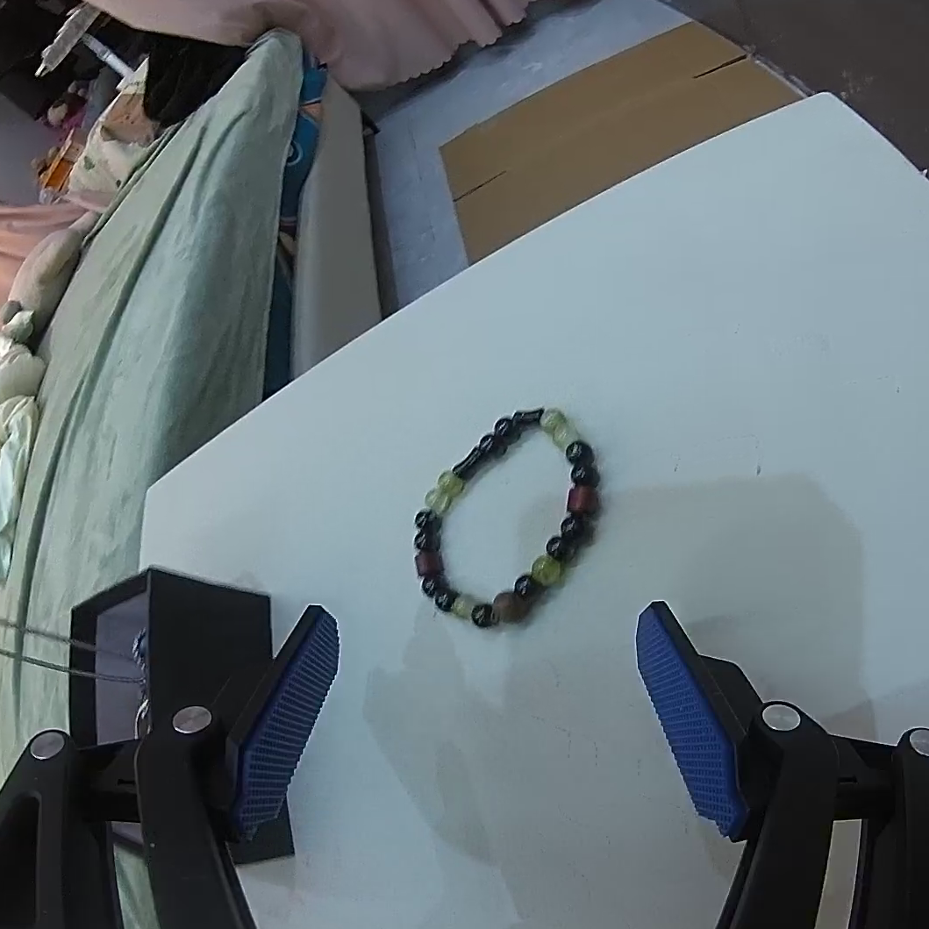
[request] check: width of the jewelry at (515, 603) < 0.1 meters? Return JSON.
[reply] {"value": true}
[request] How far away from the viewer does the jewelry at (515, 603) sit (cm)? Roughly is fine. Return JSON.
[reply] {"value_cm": 15}
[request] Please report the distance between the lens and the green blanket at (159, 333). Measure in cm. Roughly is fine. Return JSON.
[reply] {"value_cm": 44}
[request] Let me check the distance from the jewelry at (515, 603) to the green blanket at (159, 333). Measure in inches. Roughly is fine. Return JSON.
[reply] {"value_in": 19}
